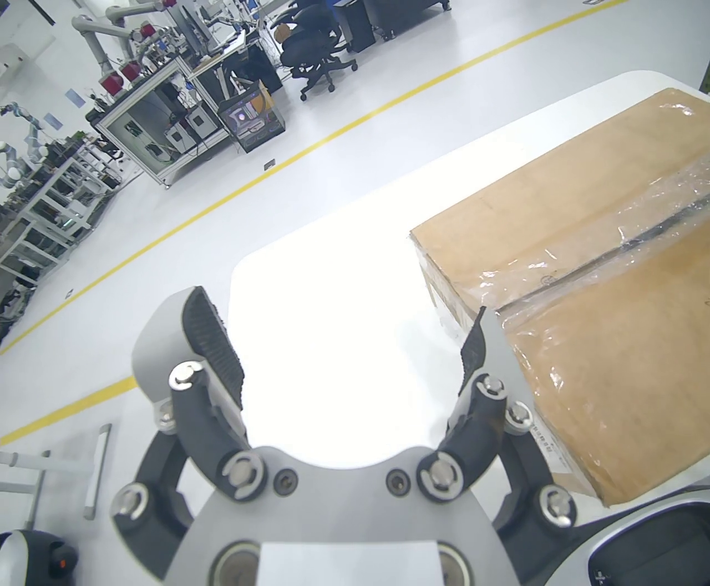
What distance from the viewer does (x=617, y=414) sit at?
13.8 cm

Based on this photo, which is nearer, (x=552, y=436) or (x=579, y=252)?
(x=552, y=436)

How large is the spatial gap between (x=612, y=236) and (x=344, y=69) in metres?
3.554

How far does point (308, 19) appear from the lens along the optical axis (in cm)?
229.8

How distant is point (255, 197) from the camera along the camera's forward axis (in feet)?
6.762

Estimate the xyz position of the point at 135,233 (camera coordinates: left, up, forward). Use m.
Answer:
(2.244, 0.657, 2.727)

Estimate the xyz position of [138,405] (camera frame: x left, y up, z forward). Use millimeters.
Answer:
(1154, -611, 1414)

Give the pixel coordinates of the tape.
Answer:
(639, 244)

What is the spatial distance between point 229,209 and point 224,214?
5.9 centimetres

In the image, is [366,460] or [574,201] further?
[366,460]

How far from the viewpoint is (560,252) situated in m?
0.196

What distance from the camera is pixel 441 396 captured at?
1.085 ft

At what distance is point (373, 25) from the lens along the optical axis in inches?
111.37

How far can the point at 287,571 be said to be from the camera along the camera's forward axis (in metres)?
0.045

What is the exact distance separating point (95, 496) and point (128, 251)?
2195 mm

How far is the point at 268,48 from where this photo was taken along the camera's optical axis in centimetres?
357.8

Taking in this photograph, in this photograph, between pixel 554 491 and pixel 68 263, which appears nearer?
pixel 554 491

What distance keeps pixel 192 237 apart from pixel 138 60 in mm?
2605
